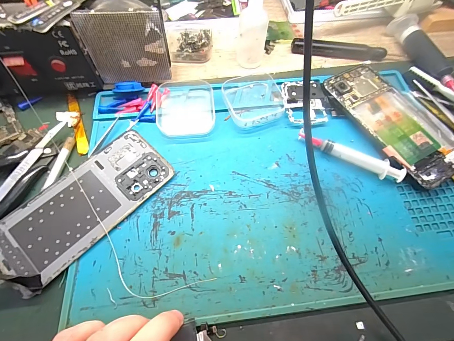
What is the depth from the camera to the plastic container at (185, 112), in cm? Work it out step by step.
Edge pixels: (155, 109), (215, 109)
Actual size across the view: about 6.7 cm
Apparent size = 215 - 155 = 60 px
Focal length: about 240 px
Depth = focal length * actual size / apparent size = 240 * 6.7 / 60 = 26.8 cm
